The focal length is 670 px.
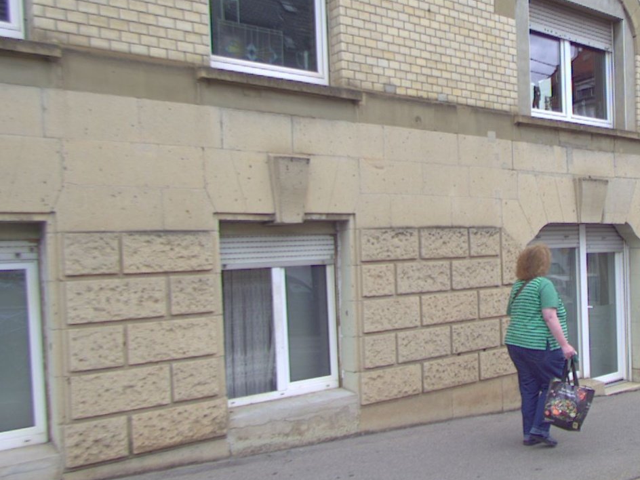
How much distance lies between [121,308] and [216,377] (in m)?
0.86

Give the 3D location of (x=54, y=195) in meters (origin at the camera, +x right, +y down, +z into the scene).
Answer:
(-1.72, -0.27, 4.86)

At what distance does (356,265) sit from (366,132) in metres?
1.16

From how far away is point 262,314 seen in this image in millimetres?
6334

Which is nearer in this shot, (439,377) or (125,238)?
(125,238)

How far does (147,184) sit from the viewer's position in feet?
17.0

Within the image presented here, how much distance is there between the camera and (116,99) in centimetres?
508

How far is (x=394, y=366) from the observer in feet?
20.3

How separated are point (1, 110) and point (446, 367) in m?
4.18

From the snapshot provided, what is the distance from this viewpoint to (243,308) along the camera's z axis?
6218 millimetres

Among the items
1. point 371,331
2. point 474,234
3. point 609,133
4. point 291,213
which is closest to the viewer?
point 291,213

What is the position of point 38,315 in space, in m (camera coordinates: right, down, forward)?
(-1.92, 0.51, 5.07)

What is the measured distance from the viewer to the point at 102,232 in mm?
4952

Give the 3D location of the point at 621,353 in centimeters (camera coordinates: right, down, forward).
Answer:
(410, 149, 861)

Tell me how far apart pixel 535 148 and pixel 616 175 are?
150cm

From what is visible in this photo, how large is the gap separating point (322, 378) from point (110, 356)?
196 cm

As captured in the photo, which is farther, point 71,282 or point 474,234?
point 474,234

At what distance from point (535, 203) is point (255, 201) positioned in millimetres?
3366

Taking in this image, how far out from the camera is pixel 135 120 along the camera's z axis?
16.9 ft

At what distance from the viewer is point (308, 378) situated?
6.06 meters

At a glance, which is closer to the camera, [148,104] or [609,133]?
[148,104]

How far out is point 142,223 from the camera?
515 cm

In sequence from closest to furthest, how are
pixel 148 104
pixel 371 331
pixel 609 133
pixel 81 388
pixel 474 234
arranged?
1. pixel 81 388
2. pixel 148 104
3. pixel 371 331
4. pixel 474 234
5. pixel 609 133
